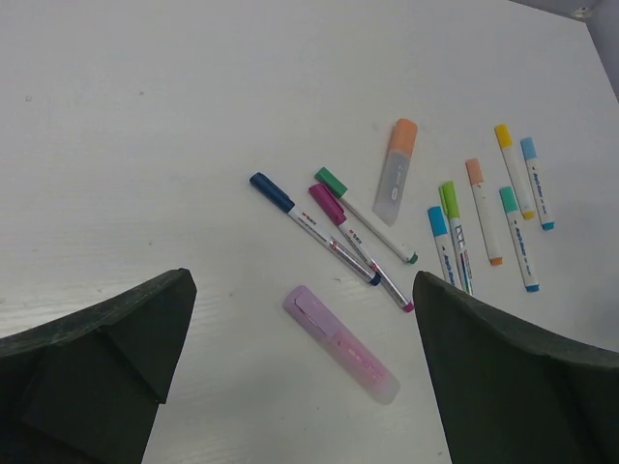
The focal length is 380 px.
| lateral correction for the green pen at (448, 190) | Right: 0.14 metres. |
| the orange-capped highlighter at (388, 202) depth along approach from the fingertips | 0.17 metres. |
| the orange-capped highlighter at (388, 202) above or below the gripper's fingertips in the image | Above. |
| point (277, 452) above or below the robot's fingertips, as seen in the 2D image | Below. |
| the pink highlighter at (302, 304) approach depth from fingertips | 0.06 metres. |
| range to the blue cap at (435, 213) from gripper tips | 0.27 metres. |
